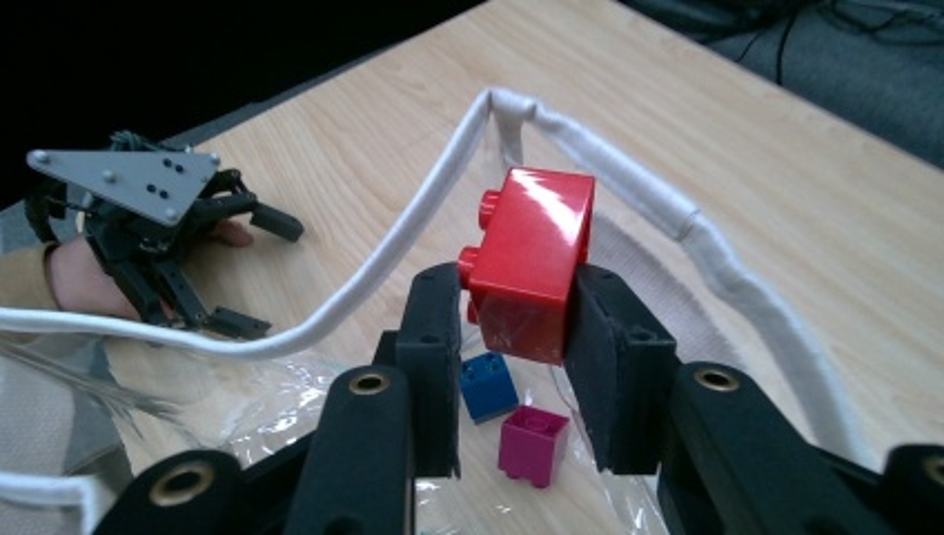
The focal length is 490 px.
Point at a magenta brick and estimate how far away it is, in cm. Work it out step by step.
Pixel: (533, 449)
Opposite edges: (521, 478), (542, 412)
Span in pixels = √((542 − 521)² + (478 − 412)²) = 69 px
Physical span ≈ 3.8 cm
Distance = focal length × physical span ÷ span in pixels = 490 × 3.8 ÷ 69 = 27.0 cm
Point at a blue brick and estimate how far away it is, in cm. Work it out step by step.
Pixel: (490, 395)
Opposite edges: (477, 358), (496, 415)
Span in pixels = √((496 − 477)² + (415 − 358)²) = 60 px
Physical span ≈ 3.8 cm
Distance = focal length × physical span ÷ span in pixels = 490 × 3.8 ÷ 60 = 31.0 cm
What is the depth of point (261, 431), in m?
0.321
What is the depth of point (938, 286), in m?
0.316
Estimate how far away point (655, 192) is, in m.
0.134
